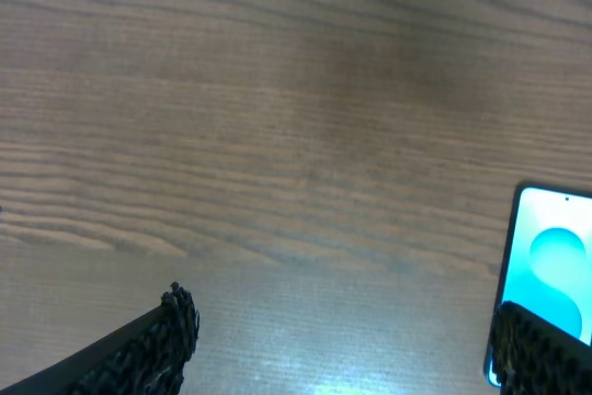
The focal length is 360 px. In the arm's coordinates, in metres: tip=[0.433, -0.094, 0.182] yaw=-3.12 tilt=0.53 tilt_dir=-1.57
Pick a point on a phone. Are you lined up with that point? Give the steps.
Phone: at (561, 221)
Where the gripper would land: (339, 257)
Error right in the picture ≈ 0.173 m
Error up in the picture ≈ 0.030 m
Picture right, in the arm's axes = (cos(yaw), sin(yaw)) = (cos(-3.12), sin(-3.12)) = (-1.000, -0.022)
Picture up, in the arm's axes = (-sin(yaw), cos(yaw)) = (0.022, -1.000)
Move = error right · picture right + error up · picture up = 0.173 · (-1.000, -0.022) + 0.030 · (0.022, -1.000) = (-0.172, -0.034) m
Goal = tip + move = (0.433, -0.094) + (-0.172, -0.034) = (0.261, -0.128) m
Distance to move = √((-0.172)² + (-0.034)²) = 0.175 m
Lined up (within 0.02 m)? 0.175 ≥ 0.02, so no
